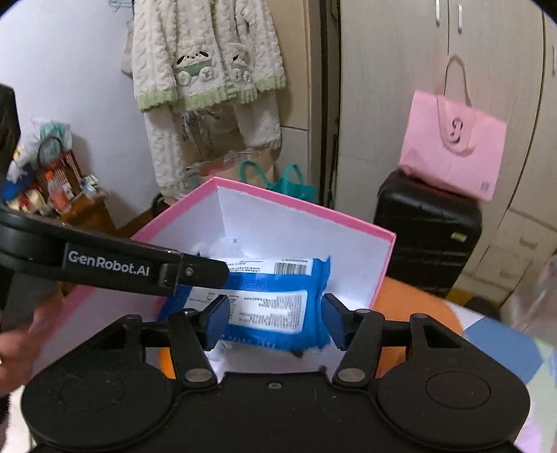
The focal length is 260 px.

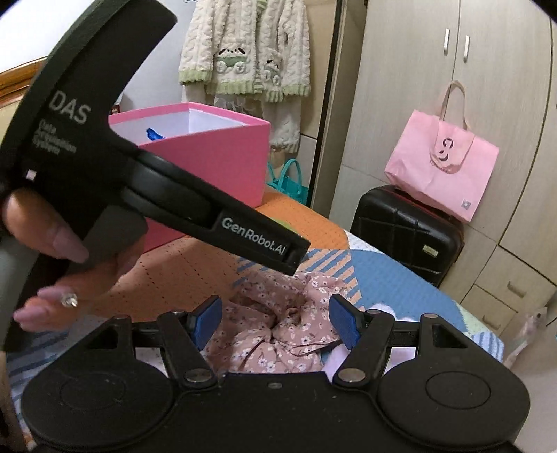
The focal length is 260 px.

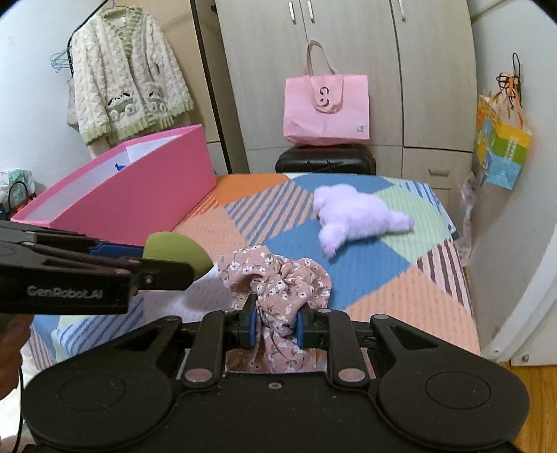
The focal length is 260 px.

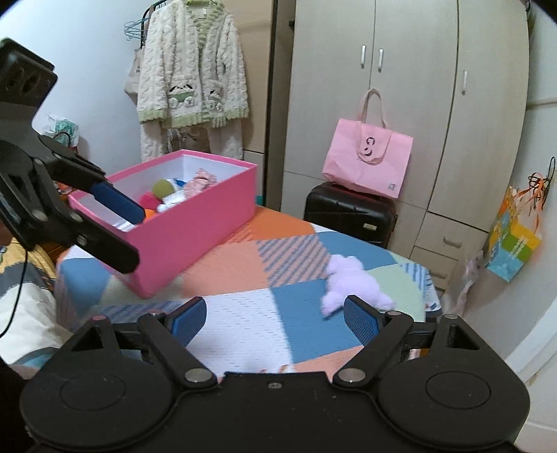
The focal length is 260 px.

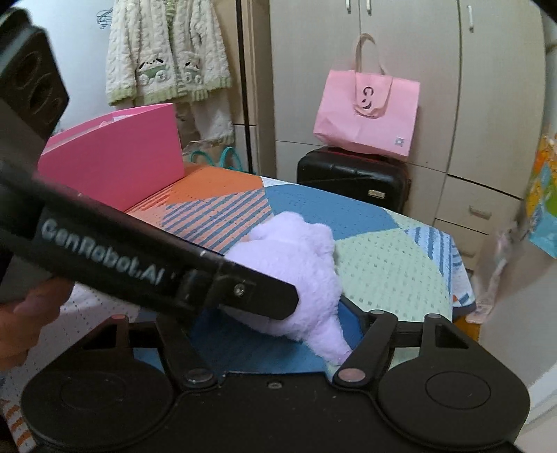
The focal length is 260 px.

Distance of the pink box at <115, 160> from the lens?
249 millimetres
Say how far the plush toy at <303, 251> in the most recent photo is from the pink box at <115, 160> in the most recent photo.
244 millimetres
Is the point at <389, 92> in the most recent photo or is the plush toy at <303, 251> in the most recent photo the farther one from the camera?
the point at <389, 92> in the most recent photo
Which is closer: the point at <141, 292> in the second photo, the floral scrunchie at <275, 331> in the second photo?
the floral scrunchie at <275, 331> in the second photo
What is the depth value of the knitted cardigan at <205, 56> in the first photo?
637 millimetres
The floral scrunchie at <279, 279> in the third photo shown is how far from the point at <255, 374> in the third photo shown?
75 millimetres
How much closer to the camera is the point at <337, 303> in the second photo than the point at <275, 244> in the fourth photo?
328 millimetres
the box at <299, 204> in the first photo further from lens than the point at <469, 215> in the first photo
no
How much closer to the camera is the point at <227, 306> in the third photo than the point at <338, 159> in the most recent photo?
554 millimetres
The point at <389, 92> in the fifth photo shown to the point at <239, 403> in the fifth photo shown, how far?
851 millimetres
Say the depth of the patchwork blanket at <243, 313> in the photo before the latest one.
321 millimetres
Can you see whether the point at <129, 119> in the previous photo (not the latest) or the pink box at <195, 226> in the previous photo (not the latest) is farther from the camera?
the point at <129, 119> in the previous photo (not the latest)
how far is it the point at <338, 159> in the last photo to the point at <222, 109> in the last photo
713 millimetres
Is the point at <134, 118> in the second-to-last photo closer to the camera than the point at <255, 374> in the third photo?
no
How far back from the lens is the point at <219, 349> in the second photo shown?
153 millimetres
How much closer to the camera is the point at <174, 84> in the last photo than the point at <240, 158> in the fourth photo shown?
560 millimetres
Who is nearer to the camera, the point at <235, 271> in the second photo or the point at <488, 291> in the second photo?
the point at <235, 271> in the second photo
